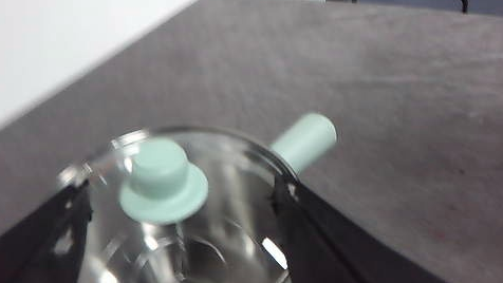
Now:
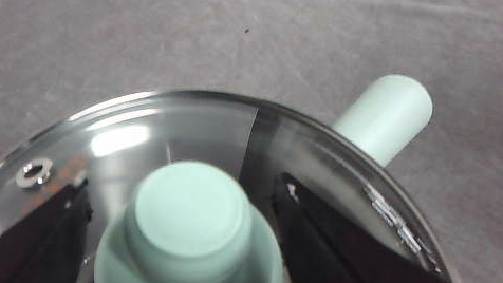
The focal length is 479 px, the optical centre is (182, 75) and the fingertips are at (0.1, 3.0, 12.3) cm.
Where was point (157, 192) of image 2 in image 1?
[144, 150]
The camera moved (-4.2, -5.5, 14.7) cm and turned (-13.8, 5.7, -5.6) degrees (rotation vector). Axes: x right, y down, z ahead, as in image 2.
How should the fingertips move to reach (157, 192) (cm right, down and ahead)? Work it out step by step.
In image 1: (144, 150)
Lens distortion: small
Without the rotation = (144, 150) rotated by (13.8, -5.7, 5.6) degrees = (94, 28)
Parallax in y = 28 - 192 = -164 px
Pixels from centre = 28 - 75 = -47 px
Depth = (focal length * move down - pixels from centre * move ahead) / parallax = (479 * (-5.5) - (-47) * 14.7) / (-164) = (-2634.5 - (-690.9)) / (-164) = -1943.6 / (-164) = 11.9 cm
Right of the camera = (x - centre x) * depth / focal length = (157 - 182) * 11.9 / 479 = -0.6 cm
Down from the camera = (y - centre y) * depth / focal length = (192 - 75) * 11.9 / 479 = 2.9 cm
From the fingertips = (right, down, depth) - fingertips = (-0.6, 2.9, 11.9) - (0.1, 3.0, 12.3) = (-0.7, -0.1, -0.4) cm
Between the fingers? yes
